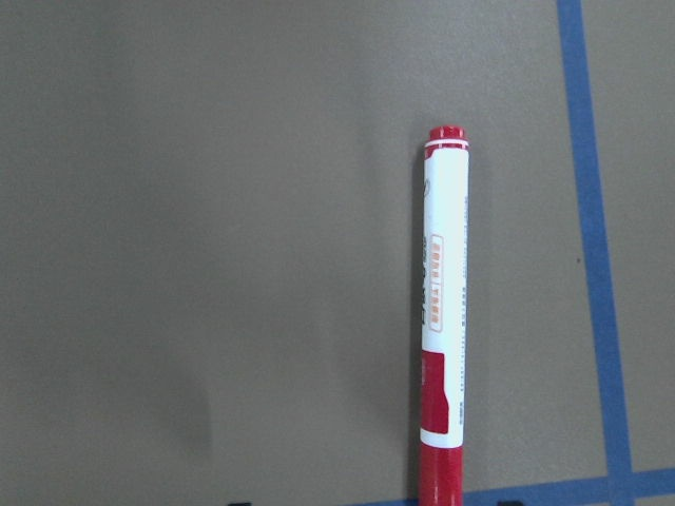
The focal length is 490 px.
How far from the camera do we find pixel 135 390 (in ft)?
0.580

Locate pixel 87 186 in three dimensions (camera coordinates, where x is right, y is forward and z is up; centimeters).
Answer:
(-9.0, 17.6, 2.5)

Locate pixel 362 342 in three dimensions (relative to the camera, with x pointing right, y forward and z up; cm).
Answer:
(0.9, 18.1, -3.2)

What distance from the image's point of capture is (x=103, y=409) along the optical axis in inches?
6.93

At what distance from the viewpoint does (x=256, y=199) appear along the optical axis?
0.589ft

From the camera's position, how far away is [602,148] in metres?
0.185

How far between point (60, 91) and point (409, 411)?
0.172m

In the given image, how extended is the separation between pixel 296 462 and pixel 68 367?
89 mm

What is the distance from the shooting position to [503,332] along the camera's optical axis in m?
0.183

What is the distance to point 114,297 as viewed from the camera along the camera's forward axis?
0.579 feet

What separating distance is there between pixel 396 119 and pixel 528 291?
0.081m

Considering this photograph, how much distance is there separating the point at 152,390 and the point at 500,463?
0.131m

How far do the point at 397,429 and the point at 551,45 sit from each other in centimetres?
15.5

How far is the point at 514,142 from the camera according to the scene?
0.603 ft

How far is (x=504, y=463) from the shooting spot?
0.183m

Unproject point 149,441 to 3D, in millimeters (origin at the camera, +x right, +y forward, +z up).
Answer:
(-68, 177, -67)

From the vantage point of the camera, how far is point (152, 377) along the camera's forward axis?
177 mm

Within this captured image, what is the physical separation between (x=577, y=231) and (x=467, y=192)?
0.048m
